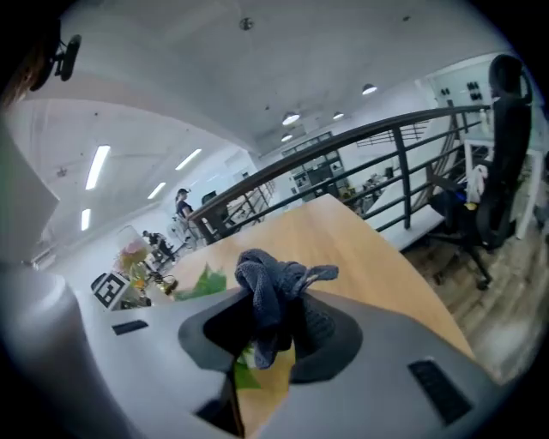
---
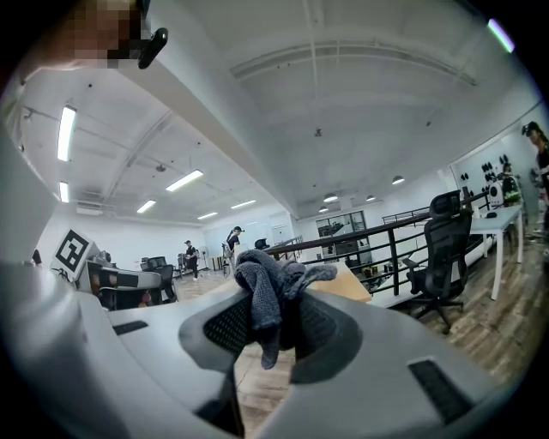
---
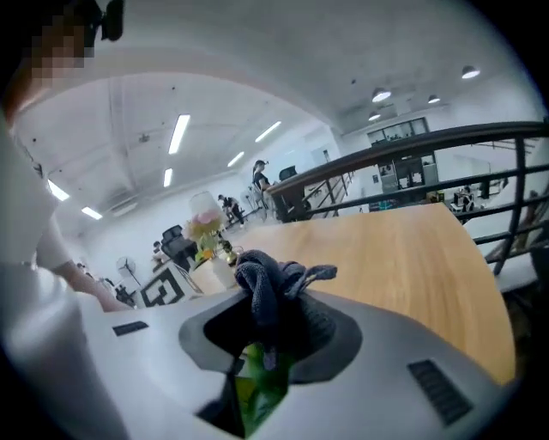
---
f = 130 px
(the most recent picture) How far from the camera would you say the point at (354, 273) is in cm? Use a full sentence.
The distance from the camera to the point at (354, 273) is 28.5 cm.

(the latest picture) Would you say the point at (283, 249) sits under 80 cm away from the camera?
Yes.

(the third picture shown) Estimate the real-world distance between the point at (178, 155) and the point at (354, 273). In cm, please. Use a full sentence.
The point at (178, 155) and the point at (354, 273) are 553.6 cm apart.

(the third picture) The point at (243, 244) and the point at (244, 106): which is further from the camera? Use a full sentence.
Comparing the point at (244, 106) and the point at (243, 244), the more distant object is the point at (244, 106).

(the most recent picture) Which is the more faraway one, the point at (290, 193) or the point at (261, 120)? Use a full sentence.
Looking at the point at (290, 193) and the point at (261, 120), the one further back is the point at (261, 120).

